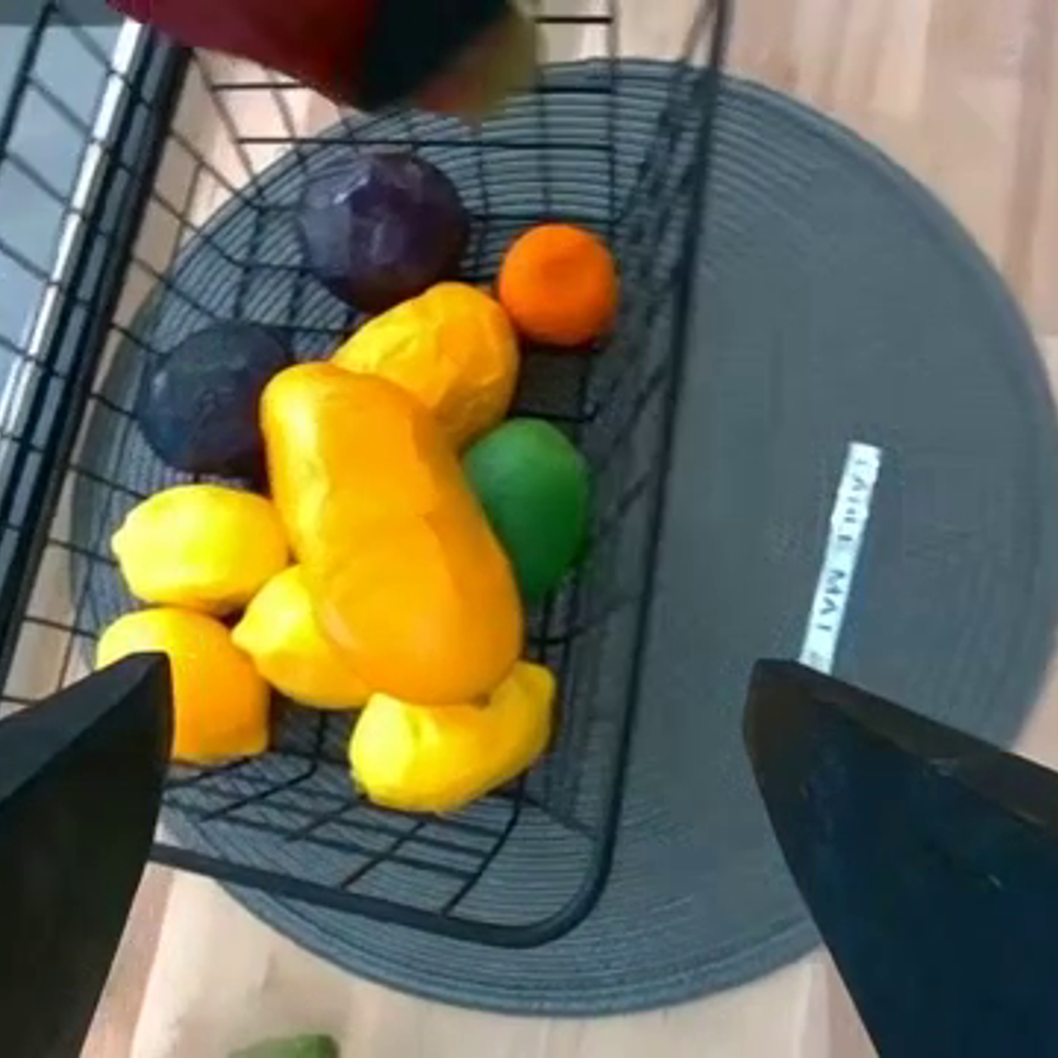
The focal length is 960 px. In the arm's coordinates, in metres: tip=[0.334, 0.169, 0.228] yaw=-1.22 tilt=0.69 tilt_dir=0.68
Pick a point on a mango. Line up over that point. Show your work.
Mango: at (386, 545)
Spot straight below the gripper: (604, 785)
Offset right in the image ~ -0.053 m
Offset up in the image ~ 0.065 m
Image right, in the arm's axes = (cos(yaw), sin(yaw)) = (cos(-1.22), sin(-1.22)) = (0.344, -0.939)
Image up, in the arm's axes = (-sin(yaw), cos(yaw)) = (0.939, 0.344)
Move = offset right * image right + offset up * image up = -0.053 * (0.344, -0.939) + 0.065 * (0.939, 0.344) = (0.043, 0.072) m
Goal = tip + move = (0.334, 0.169) + (0.043, 0.072) = (0.377, 0.241) m
Distance to move = sqrt(0.043**2 + 0.072**2) = 0.084 m
Lined up before the move (within 0.02 m)? 0.084 >= 0.02, so no
